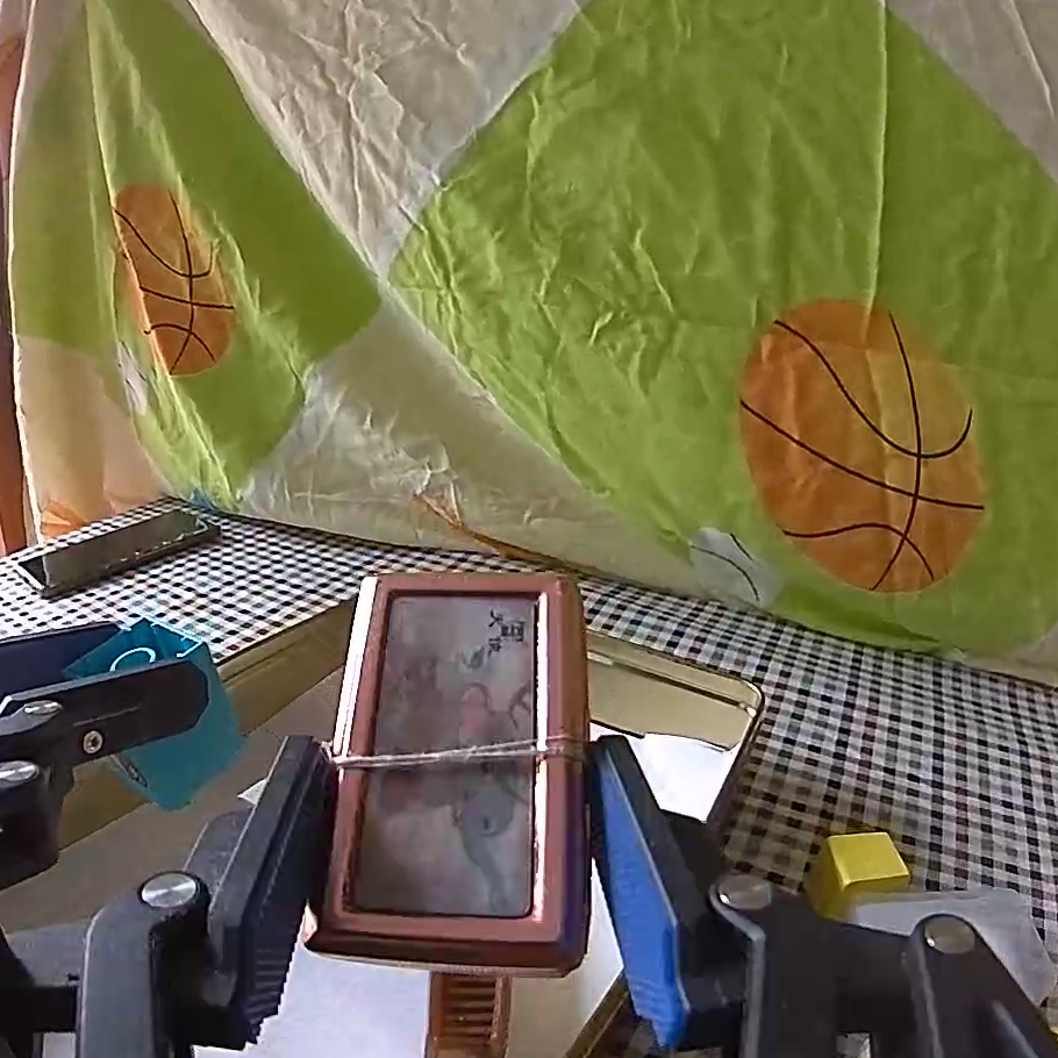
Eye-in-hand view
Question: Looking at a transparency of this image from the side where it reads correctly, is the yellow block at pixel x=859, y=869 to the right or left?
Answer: right

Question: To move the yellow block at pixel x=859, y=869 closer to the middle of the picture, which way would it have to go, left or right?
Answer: left

